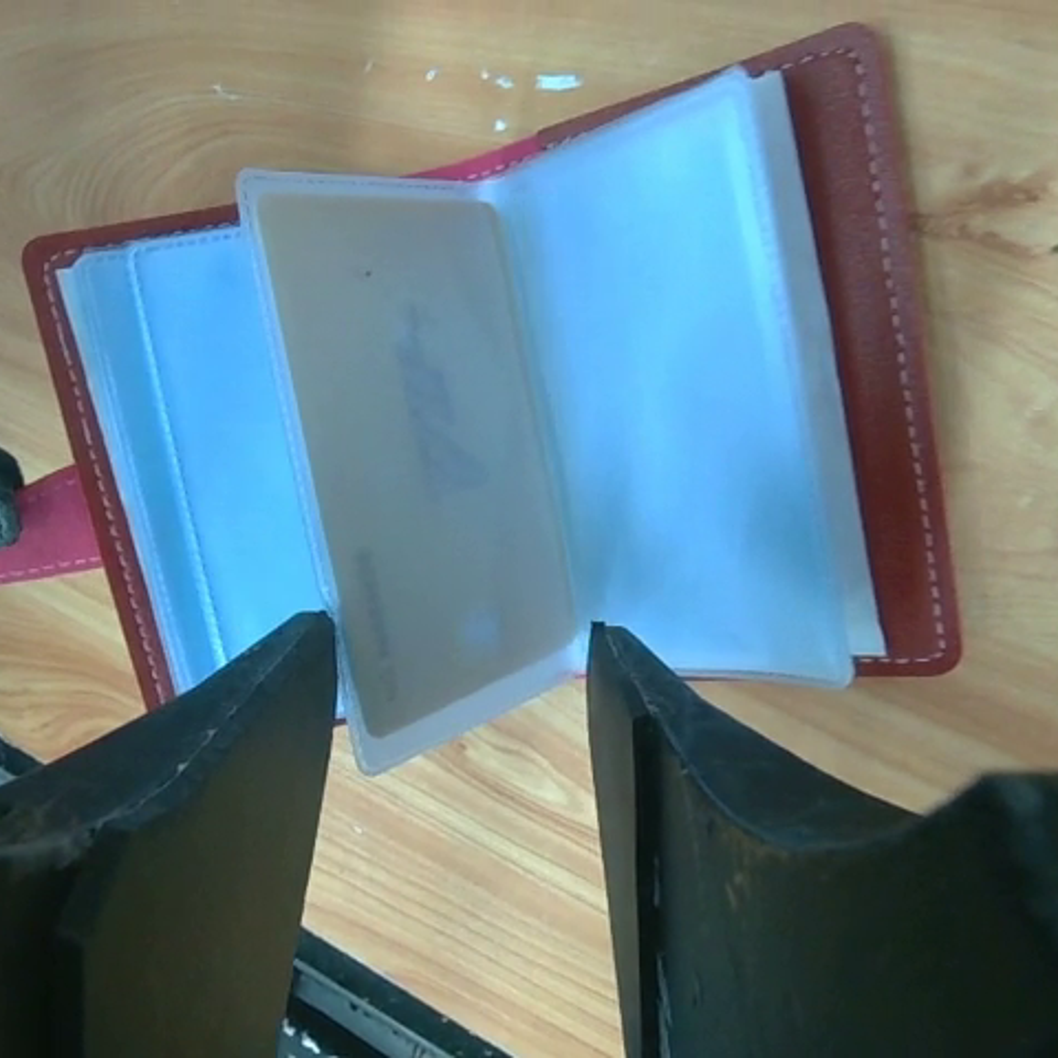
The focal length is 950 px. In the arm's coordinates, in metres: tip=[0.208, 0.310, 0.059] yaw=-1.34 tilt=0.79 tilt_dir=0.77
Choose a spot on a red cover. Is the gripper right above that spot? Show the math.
Red cover: at (832, 65)
Where the gripper would land: (512, 606)
Gap right in the image ≈ 0.045 m
Gap up in the image ≈ 0.087 m
Image right, in the arm's axes = (cos(yaw), sin(yaw)) = (cos(-1.34), sin(-1.34)) = (0.229, -0.973)
Image up, in the arm's axes = (-sin(yaw), cos(yaw)) = (0.973, 0.229)
Move = gap right × image right + gap up × image up = 0.045 × (0.229, -0.973) + 0.087 × (0.973, 0.229) = (0.095, -0.024) m
New position = tip + move = (0.208, 0.310) + (0.095, -0.024) = (0.303, 0.286) m
Distance to move = √(0.095² + (-0.024)²) = 0.098 m
Lined up (within 0.02 m)? 0.098 ≥ 0.02, so no
